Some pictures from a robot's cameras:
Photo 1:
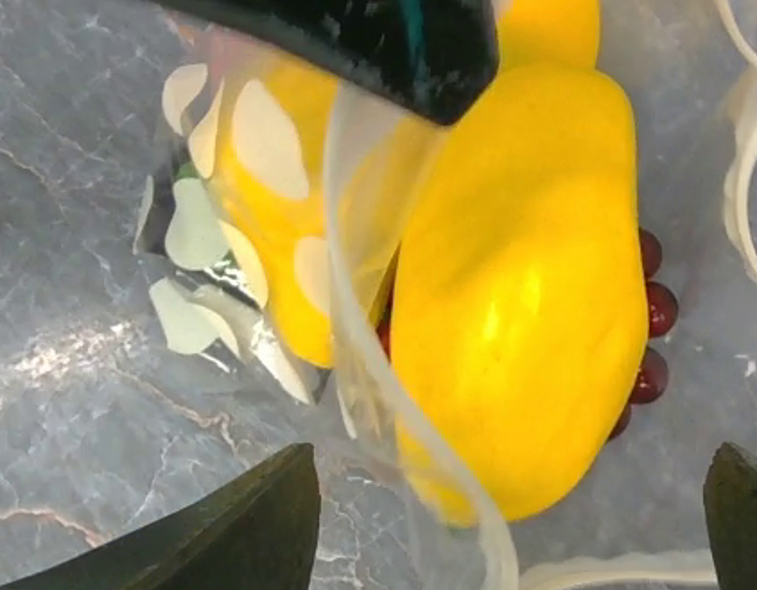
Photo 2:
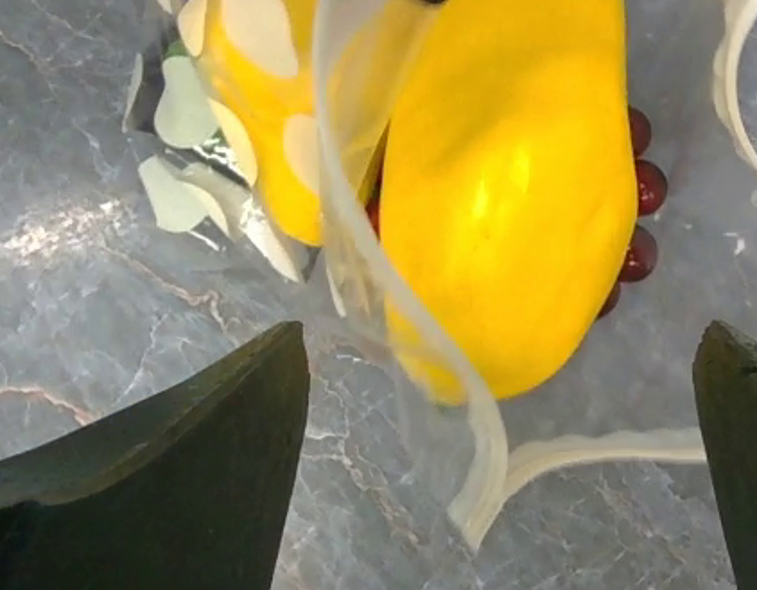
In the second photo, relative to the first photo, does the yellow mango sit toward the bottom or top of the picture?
Top

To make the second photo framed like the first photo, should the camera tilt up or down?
Up

